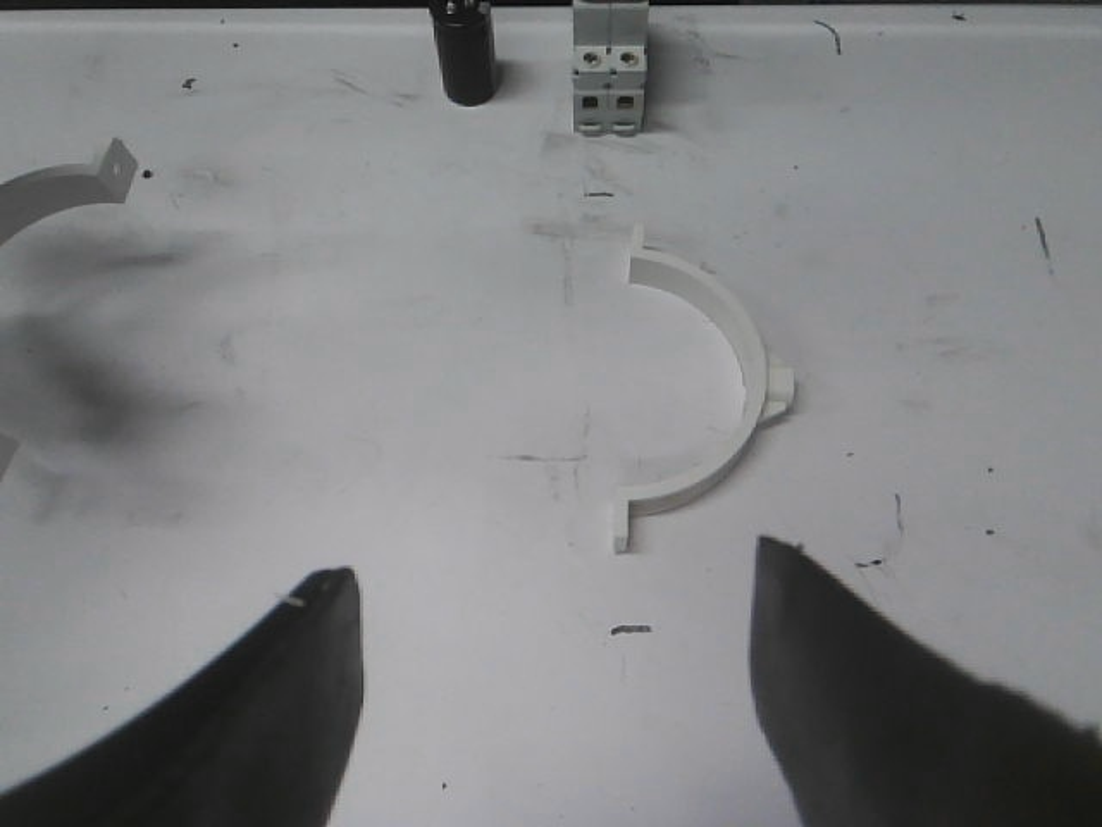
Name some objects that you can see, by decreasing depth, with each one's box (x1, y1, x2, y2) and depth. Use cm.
black cylinder: [429, 0, 496, 107]; 41.8 cm
gray terminal block: [573, 0, 649, 136]; 40.8 cm
white semicircular plastic part: [613, 226, 796, 553]; 36.0 cm
gray curved plastic part: [0, 138, 138, 479]; 34.8 cm

